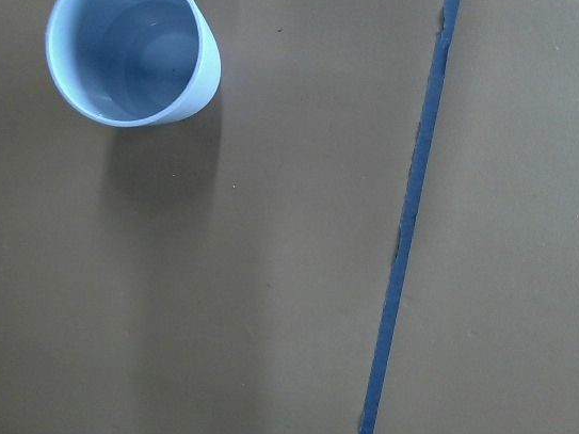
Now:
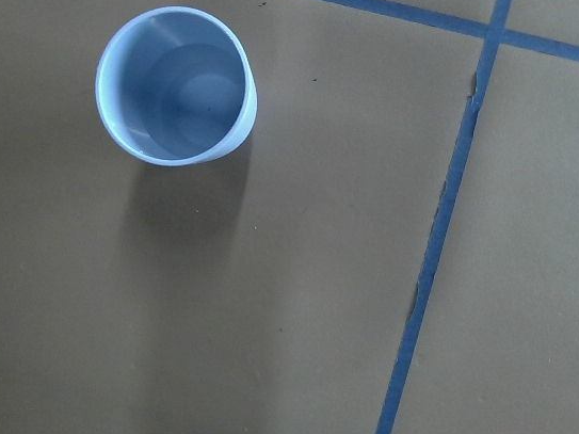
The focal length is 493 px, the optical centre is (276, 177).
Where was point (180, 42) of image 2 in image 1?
[134, 0]
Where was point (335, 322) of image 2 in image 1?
[321, 272]
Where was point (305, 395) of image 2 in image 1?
[298, 345]
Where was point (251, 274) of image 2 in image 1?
[233, 233]
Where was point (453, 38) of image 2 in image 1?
out of view
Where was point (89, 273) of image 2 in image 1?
[72, 247]
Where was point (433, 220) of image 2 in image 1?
[411, 162]
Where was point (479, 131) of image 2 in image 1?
[450, 68]
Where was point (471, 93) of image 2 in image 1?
[440, 29]
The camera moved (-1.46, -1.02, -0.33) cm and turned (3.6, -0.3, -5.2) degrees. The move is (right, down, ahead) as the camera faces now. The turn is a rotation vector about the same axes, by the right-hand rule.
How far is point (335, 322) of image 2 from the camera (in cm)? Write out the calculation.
Match in image 1: (321, 272)
Lens distortion: small
Corrected for the turn = (321, 272) rotated by (-3.6, 0.3, 5.2) degrees = (314, 308)
Disparity in x = 314 − 335 = -21 px
Pixels from centre = 314 − 276 = 38 px
Depth = (focal length × move right − pixels from centre × move ahead) ÷ disparity = (493 × (-1.46) − 38 × (-0.33)) ÷ (-21) = (-719.78 − (-12.54)) ÷ (-21) = -707.24 ÷ (-21) = 33.7 cm
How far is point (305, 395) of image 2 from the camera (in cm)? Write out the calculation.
Match in image 1: (298, 345)
Lens distortion: small
Corrected for the turn = (298, 345) rotated by (-3.6, 0.3, 5.2) degrees = (284, 382)
Disparity in x = 284 − 305 = -21 px
Pixels from centre = 284 − 276 = 8 px
Depth = (focal length × move right − pixels from centre × move ahead) ÷ disparity = (493 × (-1.46) − 8 × (-0.33)) ÷ (-21) = (-719.78 − (-2.64)) ÷ (-21) = -717.14 ÷ (-21) = 34.1 cm
